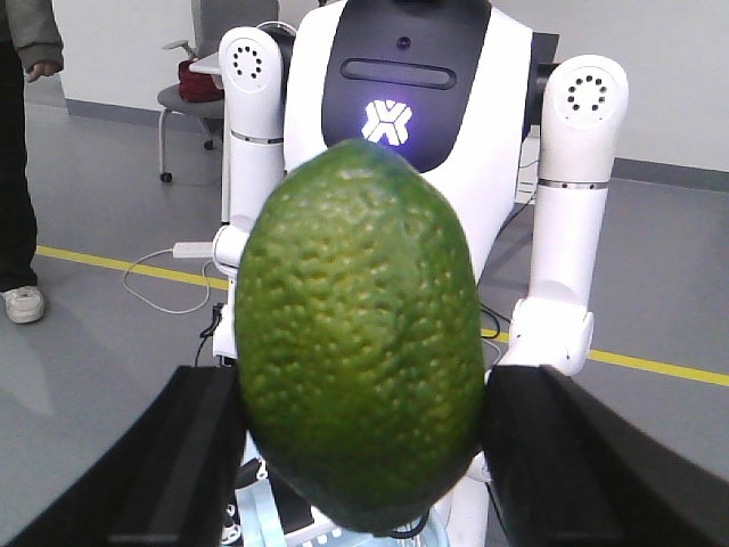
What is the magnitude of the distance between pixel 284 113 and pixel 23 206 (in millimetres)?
1627

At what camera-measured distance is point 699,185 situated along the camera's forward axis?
3.327 meters

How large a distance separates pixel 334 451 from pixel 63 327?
223.8cm

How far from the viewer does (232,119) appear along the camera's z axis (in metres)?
0.810

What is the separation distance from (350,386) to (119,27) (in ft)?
13.373

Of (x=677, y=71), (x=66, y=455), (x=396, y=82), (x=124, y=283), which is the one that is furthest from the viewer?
(x=677, y=71)

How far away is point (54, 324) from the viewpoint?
207.1 cm

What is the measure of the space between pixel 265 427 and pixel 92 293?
2.373 meters

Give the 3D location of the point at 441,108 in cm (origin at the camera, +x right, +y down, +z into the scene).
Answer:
(8.9, -16.5, 63.9)

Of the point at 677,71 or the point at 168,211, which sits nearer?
the point at 168,211

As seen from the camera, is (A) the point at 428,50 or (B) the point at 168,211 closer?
(A) the point at 428,50

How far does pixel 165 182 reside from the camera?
122.89 inches

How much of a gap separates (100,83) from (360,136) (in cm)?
376.6

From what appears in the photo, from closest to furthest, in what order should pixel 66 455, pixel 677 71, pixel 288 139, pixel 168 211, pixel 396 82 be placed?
pixel 396 82 → pixel 288 139 → pixel 66 455 → pixel 168 211 → pixel 677 71

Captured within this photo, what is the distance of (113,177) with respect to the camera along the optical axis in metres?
3.166

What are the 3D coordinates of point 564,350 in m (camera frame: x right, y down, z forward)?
(0.249, 0.120, 0.695)

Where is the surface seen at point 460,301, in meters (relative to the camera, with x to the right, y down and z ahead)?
(0.020, 0.010, 0.113)

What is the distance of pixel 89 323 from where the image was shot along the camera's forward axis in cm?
208.1

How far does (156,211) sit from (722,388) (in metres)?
2.539

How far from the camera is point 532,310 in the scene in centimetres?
73.1

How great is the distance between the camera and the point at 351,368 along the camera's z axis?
104 millimetres

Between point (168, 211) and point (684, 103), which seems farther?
point (684, 103)

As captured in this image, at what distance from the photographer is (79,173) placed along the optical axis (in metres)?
3.203
